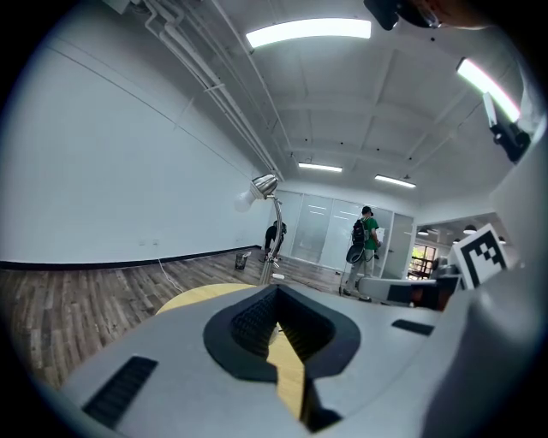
**Question:** Determine whether pixel (248, 171) or pixel (217, 118) is closer to the camera.
**Answer:** Pixel (217, 118)

**Question:** Pixel (159, 182) is how far from the camera, in meters?
**Answer:** 1.50m

**Question:** which is deeper pixel (183, 205) or pixel (294, 275)
**Answer:** Pixel (294, 275)

**Question:** How much distance separates the camera from pixel (177, 222), in meters?
**Answer:** 1.91m

**Question:** What depth would a depth sensor at the camera report for pixel (204, 216), in meters?
**Answer:** 2.45m

